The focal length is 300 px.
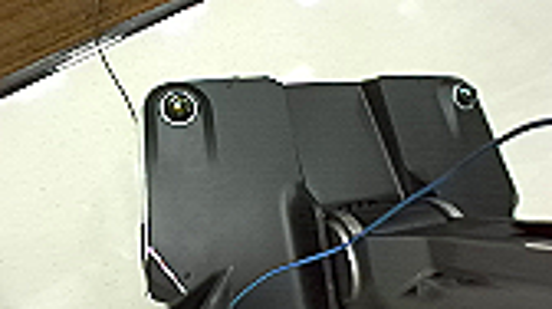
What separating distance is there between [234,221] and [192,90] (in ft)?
0.672

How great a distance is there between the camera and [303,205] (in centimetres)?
42.5

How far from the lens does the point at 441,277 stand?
0.281 meters

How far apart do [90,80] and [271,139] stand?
0.502m

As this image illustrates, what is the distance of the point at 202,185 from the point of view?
418 millimetres

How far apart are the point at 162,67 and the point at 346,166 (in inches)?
20.39

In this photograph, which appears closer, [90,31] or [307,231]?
[307,231]

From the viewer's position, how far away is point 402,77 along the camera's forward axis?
0.566 metres

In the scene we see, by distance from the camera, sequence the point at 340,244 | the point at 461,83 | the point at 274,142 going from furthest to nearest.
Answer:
the point at 461,83 → the point at 274,142 → the point at 340,244

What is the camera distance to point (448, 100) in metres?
0.580

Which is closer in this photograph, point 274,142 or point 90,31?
point 274,142

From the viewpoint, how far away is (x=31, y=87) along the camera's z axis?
0.656 meters

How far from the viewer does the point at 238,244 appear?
0.399 meters

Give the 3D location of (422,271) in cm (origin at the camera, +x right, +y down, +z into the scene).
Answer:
(14.6, 11.7, 29.8)

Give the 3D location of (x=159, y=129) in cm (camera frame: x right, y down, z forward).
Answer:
(-16.6, -3.5, 42.6)

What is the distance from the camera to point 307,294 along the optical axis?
38.7 cm

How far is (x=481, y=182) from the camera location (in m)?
0.541

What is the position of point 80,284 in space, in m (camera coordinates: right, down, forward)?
(-0.409, 0.272, 0.623)

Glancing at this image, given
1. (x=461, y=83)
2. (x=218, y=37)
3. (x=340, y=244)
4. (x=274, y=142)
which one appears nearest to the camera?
(x=340, y=244)

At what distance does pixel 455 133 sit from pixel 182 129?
0.496 m

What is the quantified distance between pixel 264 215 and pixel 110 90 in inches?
20.49

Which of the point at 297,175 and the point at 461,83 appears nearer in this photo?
the point at 297,175

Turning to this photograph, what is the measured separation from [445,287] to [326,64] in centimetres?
73.2
